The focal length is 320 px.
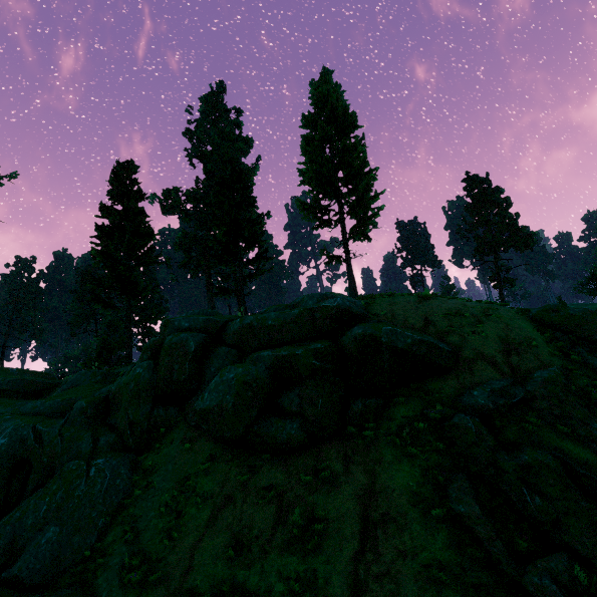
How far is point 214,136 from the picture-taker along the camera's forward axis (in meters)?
41.6

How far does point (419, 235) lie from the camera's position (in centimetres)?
7460

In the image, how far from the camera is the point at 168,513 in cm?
953

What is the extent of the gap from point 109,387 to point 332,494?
498 inches

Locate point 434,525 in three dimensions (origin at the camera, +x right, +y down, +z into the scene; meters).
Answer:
(2.84, 4.71, 6.74)

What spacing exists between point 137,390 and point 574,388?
1447cm

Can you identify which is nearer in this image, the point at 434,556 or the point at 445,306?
the point at 434,556

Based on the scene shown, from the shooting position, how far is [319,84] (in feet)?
67.7

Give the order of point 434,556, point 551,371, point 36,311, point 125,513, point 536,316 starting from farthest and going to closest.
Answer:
1. point 36,311
2. point 536,316
3. point 125,513
4. point 551,371
5. point 434,556

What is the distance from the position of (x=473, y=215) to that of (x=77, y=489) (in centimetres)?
4827

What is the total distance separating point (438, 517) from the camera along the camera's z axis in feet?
22.1

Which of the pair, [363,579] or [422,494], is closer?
[363,579]

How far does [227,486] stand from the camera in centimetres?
918

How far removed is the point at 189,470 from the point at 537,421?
9898mm

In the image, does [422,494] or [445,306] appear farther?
[445,306]

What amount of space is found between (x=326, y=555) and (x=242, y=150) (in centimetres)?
4511

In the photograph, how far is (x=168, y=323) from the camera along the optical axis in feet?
46.1

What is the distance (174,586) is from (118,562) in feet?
7.93

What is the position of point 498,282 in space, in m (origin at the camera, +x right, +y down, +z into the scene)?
(26.12, -2.15, 41.56)

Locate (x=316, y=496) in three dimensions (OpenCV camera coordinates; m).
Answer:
(0.44, 4.80, 7.92)

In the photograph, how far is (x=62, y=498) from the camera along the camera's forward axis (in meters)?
11.1

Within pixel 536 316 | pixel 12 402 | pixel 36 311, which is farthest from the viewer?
pixel 36 311

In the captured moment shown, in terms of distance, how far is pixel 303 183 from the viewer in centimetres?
2005
